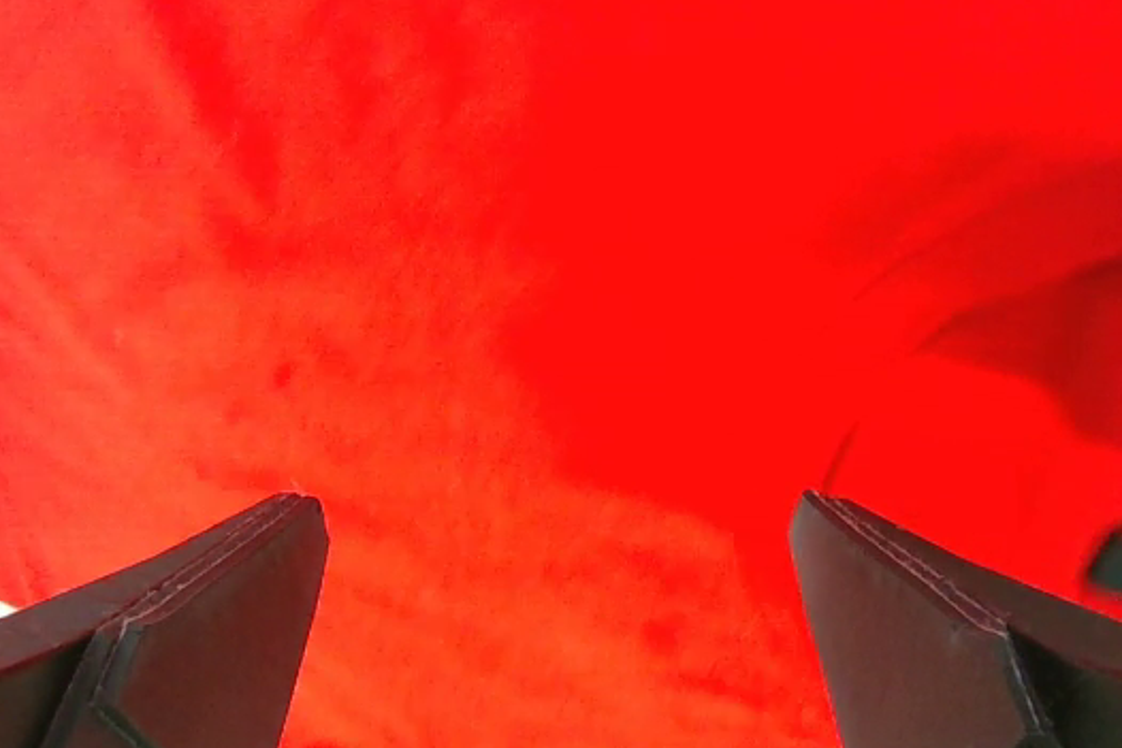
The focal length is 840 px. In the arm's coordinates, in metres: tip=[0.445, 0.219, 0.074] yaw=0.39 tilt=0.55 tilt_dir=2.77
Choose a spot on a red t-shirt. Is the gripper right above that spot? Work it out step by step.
Red t-shirt: at (551, 226)
Spot straight below the gripper: (657, 353)
Gap right in the picture ≈ -0.029 m
Gap up in the picture ≈ 0.028 m
Picture right, in the arm's axes = (cos(yaw), sin(yaw)) = (cos(0.39), sin(0.39)) = (0.925, 0.380)
Picture up, in the arm's axes = (-sin(yaw), cos(yaw)) = (-0.380, 0.925)
Move = gap right × picture right + gap up × picture up = -0.029 × (0.925, 0.380) + 0.028 × (-0.380, 0.925) = (-0.037, 0.015) m
Target = tip + move = (0.445, 0.219) + (-0.037, 0.015) = (0.408, 0.234) m
Distance to move = √((-0.037)² + 0.015²) = 0.040 m
Lined up (within 0.02 m)? 0.040 ≥ 0.02, so no
